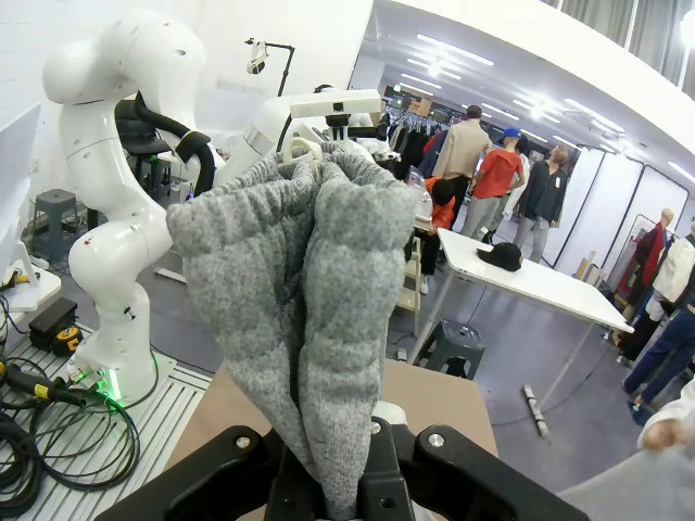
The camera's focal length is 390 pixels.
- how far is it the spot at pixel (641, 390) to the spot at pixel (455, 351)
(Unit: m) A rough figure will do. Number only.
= 2.1
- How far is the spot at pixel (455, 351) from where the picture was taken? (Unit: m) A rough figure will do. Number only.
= 2.1
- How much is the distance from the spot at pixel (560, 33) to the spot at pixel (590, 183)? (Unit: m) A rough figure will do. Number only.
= 2.8
